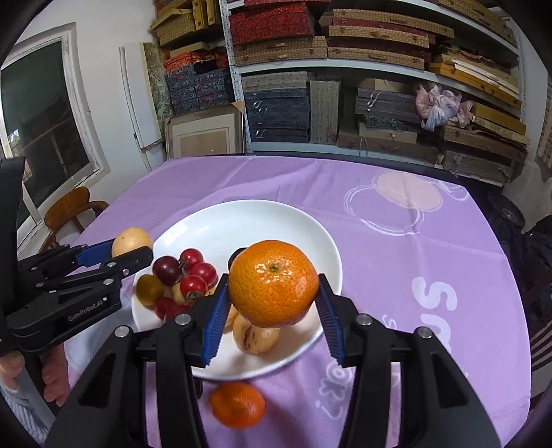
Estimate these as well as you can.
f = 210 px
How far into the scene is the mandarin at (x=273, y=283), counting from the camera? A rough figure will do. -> 10 centimeters from the camera.
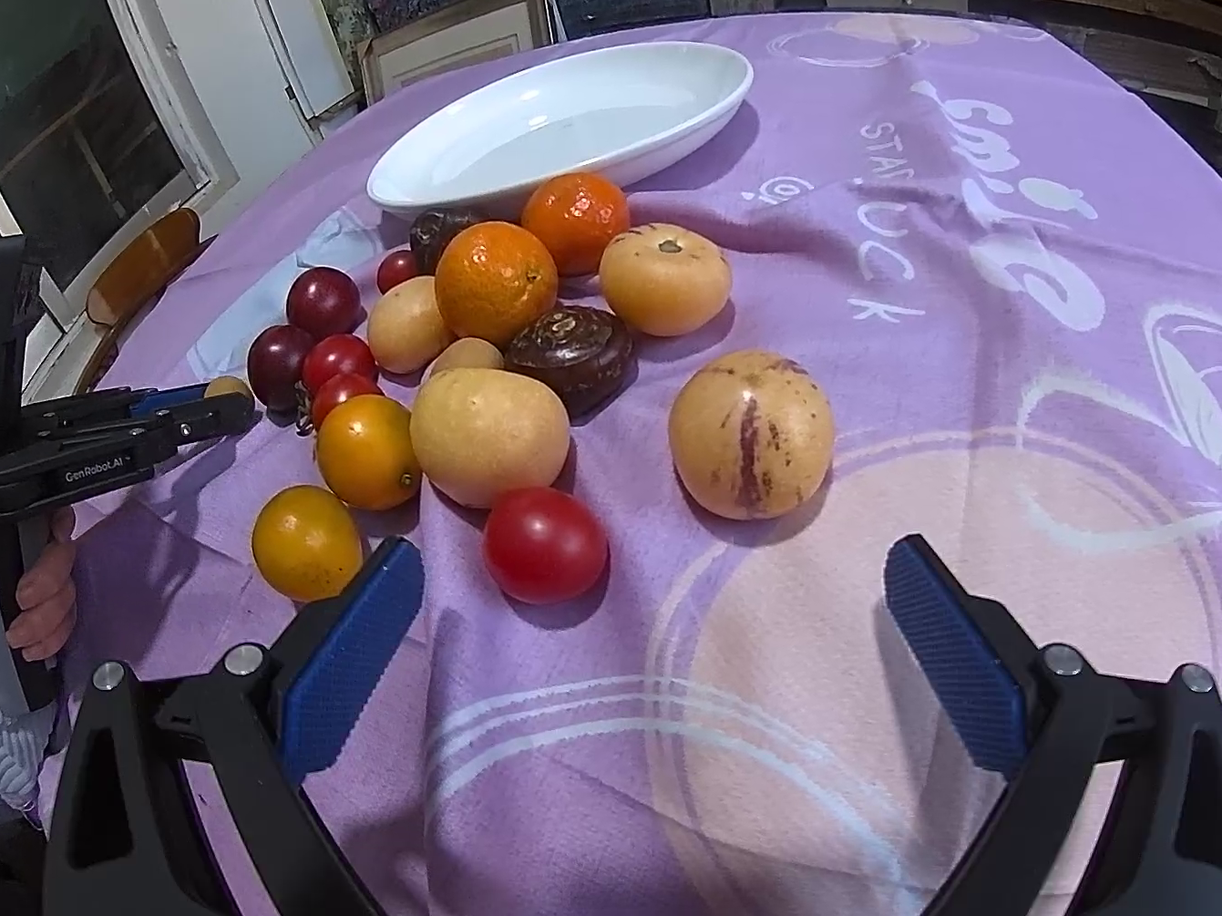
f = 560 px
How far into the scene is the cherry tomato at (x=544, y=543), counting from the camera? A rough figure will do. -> 13 centimeters from the camera.
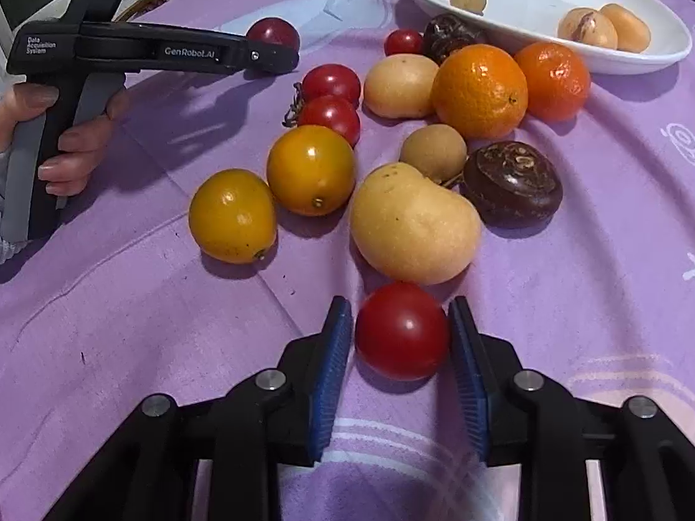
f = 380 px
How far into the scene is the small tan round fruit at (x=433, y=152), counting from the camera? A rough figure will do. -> 17 centimeters from the camera.
